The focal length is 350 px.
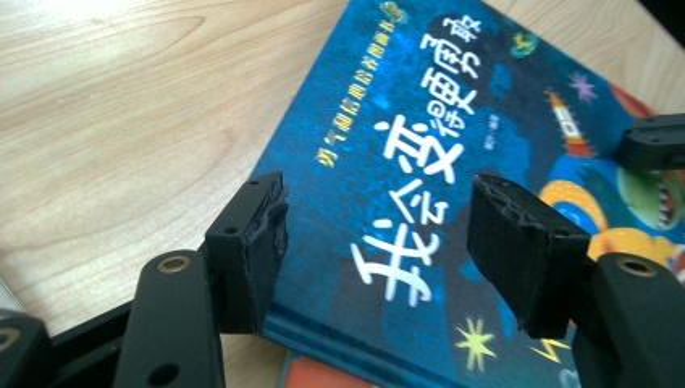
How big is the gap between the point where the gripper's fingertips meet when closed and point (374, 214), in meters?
0.024

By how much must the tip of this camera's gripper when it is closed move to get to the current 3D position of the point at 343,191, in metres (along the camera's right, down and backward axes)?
(-0.010, -0.003, -0.023)

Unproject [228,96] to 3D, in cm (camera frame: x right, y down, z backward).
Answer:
(-5.4, -4.6, -16.5)

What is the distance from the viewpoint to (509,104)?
7.27 inches

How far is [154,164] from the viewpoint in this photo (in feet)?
0.470

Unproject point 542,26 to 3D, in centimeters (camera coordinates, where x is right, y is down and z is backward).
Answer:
(15.9, -13.3, -27.7)

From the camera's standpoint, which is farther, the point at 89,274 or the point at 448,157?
the point at 448,157

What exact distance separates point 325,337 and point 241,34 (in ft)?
0.501

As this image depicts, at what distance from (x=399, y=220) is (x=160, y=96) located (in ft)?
0.386

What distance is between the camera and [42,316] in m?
0.114

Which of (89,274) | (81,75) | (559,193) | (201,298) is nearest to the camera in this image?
(201,298)

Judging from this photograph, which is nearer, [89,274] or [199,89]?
[89,274]

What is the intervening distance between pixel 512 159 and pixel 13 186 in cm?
20.7

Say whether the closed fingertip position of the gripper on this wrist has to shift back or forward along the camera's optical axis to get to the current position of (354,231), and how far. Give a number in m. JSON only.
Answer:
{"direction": "forward", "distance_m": 0.018}

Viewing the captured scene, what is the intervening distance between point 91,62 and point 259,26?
8.0 centimetres

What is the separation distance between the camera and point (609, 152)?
198 mm

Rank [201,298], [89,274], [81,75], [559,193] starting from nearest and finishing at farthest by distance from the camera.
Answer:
[201,298] < [89,274] < [81,75] < [559,193]

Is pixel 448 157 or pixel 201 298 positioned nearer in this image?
pixel 201 298

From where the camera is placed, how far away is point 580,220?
0.171 meters

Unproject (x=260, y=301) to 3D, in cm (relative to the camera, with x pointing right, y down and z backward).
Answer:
(-1.8, 2.4, -7.9)

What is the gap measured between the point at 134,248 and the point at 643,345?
0.474 feet

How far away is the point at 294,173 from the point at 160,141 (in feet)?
0.208

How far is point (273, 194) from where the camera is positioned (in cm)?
9.4

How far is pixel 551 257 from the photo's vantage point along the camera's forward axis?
6.2 cm

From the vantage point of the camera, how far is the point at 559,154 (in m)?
0.184

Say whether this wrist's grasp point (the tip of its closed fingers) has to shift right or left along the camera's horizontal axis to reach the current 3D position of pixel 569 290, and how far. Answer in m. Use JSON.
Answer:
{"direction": "right", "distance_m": 0.032}

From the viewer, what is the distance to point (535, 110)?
190mm
